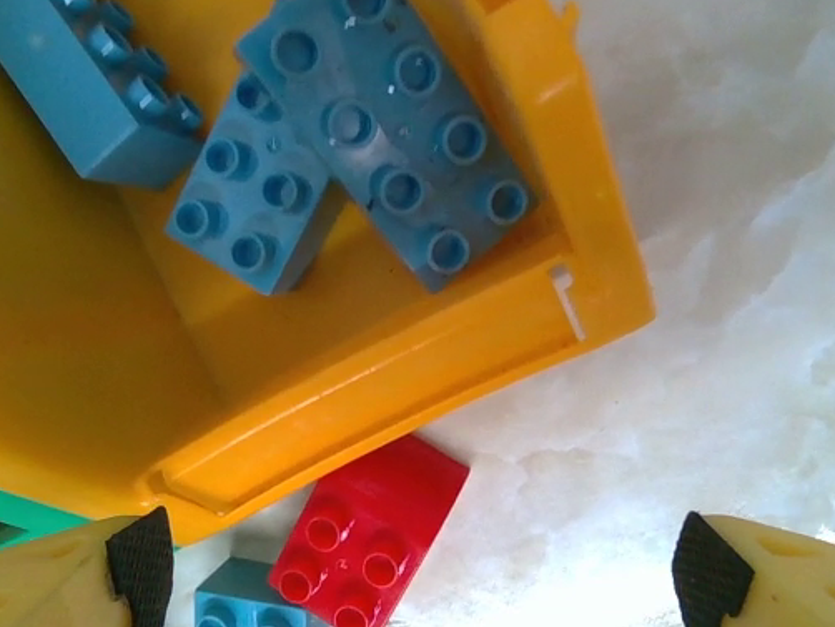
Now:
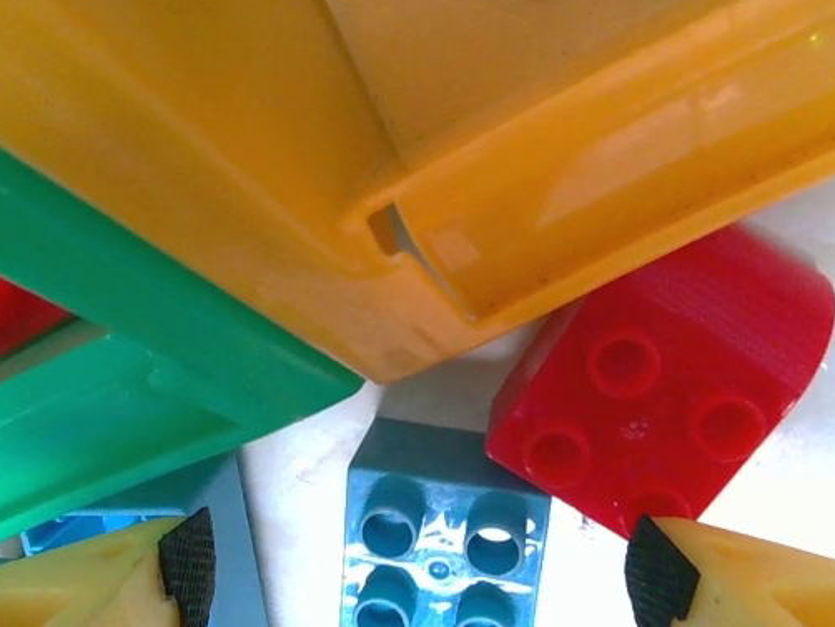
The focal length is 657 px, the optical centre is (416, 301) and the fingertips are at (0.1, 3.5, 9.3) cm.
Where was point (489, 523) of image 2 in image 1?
[267, 626]
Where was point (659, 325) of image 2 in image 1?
[350, 506]
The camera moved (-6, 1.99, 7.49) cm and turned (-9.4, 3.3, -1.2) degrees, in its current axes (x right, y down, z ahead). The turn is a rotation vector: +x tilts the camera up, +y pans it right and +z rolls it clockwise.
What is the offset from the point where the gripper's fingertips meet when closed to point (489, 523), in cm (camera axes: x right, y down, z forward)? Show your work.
In image 1: (267, 626)
Lens distortion: small
With the camera's turn undone = (267, 626) rotated by (9.4, -3.3, 1.2) degrees = (232, 501)
Shift in x = 232 - 489 = -257 px
Pixels from centre = 232 - 416 = -184 px
Depth = (focal length × move right - pixels from centre × move ahead) / shift = (657 × (-6) - (-184) × 7.49) / (-257) = (-3942 - (-1378.16)) / (-257) = -2563.84 / (-257) = 10.0 cm
Right of the camera = (x - centre x) × depth / focal length = (489 - 416) × 10.0 / 657 = 1.1 cm
Down from the camera = (y - centre y) × depth / focal length = (523 - 301) × 10.0 / 657 = 3.4 cm
Offset = (right, down, depth) - fingertips = (1.1, 3.4, 10.0) - (0.1, 3.5, 9.3) = (1.0, -0.1, 0.7) cm
Is that point where the fingertips would close? maybe
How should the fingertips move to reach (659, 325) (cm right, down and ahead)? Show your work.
In image 1: (350, 506)
Lens distortion: small
With the camera's turn undone = (350, 506) rotated by (9.4, -3.3, 1.2) degrees = (311, 392)
Shift in x = 311 - 659 = -348 px
Pixels from centre = 311 - 416 = -105 px
Depth = (focal length × move right - pixels from centre × move ahead) / shift = (657 × (-6) - (-105) × 7.49) / (-348) = (-3942 - (-786.45)) / (-348) = -3155.55 / (-348) = 9.1 cm
Right of the camera = (x - centre x) × depth / focal length = (659 - 416) × 9.1 / 657 = 3.4 cm
Down from the camera = (y - centre y) × depth / focal length = (325 - 301) × 9.1 / 657 = 0.3 cm
Offset = (right, down, depth) - fingertips = (3.4, 0.3, 9.1) - (0.1, 3.5, 9.3) = (3.3, -3.2, -0.2) cm
Is that point where the fingertips would close? no
